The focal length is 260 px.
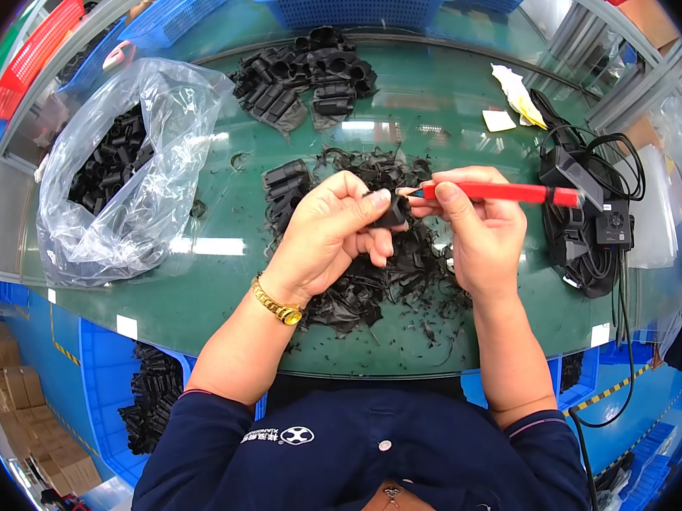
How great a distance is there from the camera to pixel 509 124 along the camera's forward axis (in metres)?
0.337

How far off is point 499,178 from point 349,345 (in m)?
0.255

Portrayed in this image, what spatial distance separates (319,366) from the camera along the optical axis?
31.7cm

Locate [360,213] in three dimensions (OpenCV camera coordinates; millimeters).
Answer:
(16, -34, 213)

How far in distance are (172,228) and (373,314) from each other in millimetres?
330

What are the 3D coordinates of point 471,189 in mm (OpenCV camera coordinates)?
(103, -52, 185)

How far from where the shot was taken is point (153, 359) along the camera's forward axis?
639 mm

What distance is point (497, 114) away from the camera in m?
0.344

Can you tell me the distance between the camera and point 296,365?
32.0 cm

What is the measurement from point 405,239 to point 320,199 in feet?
0.458

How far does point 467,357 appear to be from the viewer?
303mm

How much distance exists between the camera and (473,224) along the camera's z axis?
184 mm

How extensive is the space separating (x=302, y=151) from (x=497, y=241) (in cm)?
29.6

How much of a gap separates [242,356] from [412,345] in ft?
0.670

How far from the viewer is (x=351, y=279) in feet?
1.007

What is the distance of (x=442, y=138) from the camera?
0.674 m

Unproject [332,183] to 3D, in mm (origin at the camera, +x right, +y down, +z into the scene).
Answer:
(-8, -67, 239)
